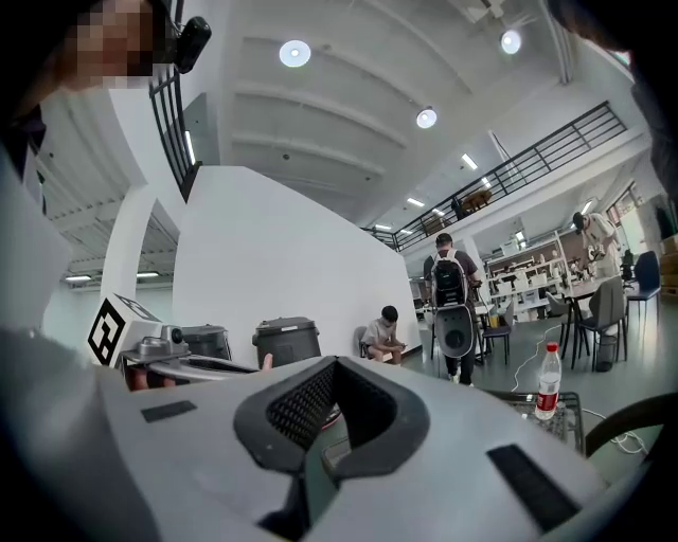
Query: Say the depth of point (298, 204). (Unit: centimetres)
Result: 229 cm
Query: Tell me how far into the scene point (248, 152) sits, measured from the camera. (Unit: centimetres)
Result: 360 cm
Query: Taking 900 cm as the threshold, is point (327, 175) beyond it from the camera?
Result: no
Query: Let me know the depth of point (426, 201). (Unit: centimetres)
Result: 624 cm
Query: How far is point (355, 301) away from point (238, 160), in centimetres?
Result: 521 cm
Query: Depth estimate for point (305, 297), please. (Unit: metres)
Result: 1.99 m
